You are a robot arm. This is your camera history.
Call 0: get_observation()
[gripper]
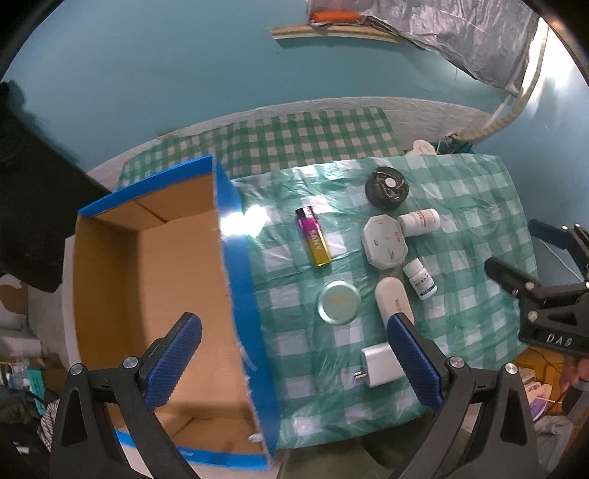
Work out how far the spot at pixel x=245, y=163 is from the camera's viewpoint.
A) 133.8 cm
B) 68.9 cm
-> B
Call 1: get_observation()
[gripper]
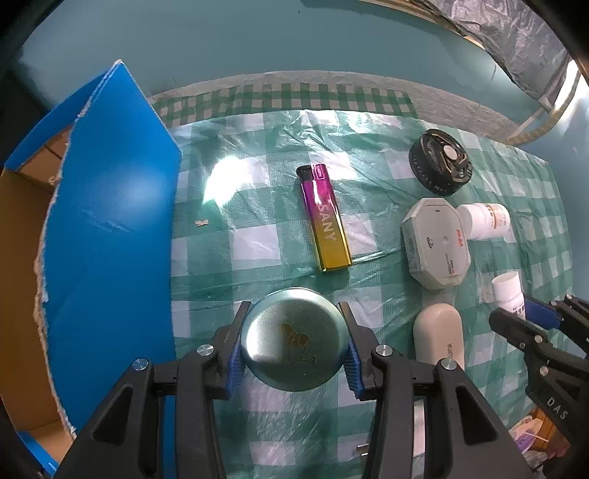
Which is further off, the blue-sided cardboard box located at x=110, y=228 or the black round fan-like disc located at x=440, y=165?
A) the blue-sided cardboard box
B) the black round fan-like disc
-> B
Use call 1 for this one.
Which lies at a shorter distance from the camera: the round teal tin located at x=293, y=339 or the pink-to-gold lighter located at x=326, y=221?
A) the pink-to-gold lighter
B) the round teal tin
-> B
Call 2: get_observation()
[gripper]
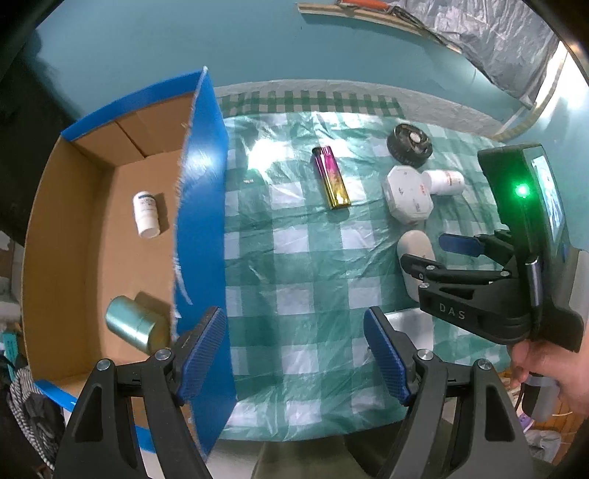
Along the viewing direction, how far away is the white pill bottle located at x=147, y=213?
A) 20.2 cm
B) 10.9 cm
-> A
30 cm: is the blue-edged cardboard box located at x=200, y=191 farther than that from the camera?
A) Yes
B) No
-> B
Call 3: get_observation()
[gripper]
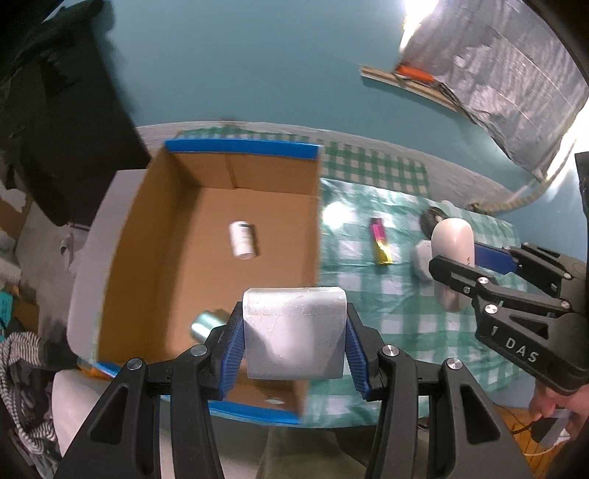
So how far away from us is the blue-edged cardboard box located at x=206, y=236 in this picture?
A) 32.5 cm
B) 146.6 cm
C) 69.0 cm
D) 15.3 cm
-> A
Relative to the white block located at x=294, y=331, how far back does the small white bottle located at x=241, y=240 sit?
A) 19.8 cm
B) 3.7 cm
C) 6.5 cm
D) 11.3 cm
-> A
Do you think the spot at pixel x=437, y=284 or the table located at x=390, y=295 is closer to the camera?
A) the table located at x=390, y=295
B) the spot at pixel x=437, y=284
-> B
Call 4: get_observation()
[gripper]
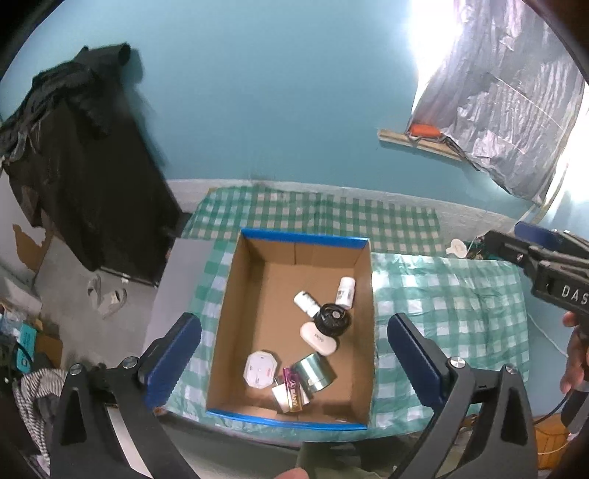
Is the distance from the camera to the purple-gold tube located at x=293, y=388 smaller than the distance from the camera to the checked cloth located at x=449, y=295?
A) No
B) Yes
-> B
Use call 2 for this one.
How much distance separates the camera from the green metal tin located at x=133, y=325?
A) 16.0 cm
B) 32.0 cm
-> A
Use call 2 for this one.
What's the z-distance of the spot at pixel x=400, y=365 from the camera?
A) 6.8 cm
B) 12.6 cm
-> A
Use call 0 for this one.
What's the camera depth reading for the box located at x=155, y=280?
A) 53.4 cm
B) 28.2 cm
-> B
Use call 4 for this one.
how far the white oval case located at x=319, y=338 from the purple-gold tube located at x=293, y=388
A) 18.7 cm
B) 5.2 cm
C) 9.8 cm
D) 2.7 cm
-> C
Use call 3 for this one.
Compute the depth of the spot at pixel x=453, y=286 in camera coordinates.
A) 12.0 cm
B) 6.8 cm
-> A
